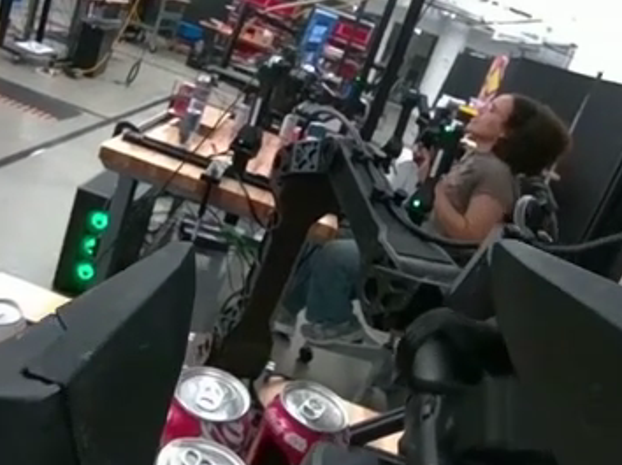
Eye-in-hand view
**Find: distance between gripper tips and the silver-topped can at (206, 455).**
27.8 centimeters

